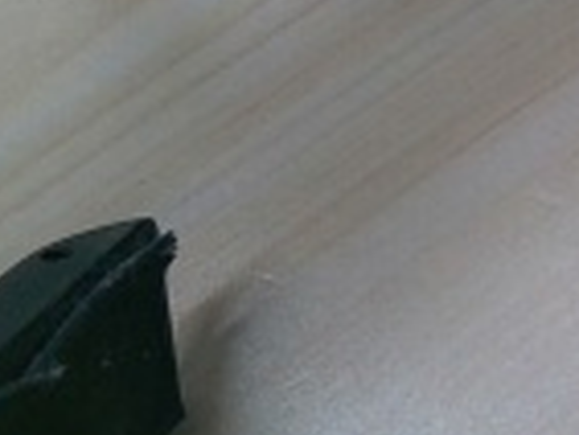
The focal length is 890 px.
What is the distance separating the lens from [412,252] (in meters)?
0.107

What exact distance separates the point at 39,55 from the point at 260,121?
3.3 cm

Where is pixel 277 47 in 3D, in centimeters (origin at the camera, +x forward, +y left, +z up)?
(12.4, 0.1, 2.3)

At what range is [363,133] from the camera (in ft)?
0.379

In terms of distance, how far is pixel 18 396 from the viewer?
6.6 centimetres

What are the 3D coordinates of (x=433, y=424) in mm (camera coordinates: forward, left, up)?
(98, -16, -23)

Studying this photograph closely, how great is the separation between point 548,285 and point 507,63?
3.2 centimetres

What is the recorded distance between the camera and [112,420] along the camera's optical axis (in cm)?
7.9

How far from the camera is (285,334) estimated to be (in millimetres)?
106

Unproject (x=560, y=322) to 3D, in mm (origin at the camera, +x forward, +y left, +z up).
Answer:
(100, -31, -12)

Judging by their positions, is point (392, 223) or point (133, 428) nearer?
point (133, 428)

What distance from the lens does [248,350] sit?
106mm

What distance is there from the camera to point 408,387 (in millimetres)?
100

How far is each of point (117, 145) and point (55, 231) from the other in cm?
1.3

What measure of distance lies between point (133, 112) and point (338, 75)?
27 mm

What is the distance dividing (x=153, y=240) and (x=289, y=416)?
0.091 feet

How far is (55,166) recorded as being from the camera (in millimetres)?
122

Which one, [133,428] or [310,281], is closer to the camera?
[133,428]

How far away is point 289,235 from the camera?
11.1 centimetres

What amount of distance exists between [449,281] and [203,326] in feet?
0.095
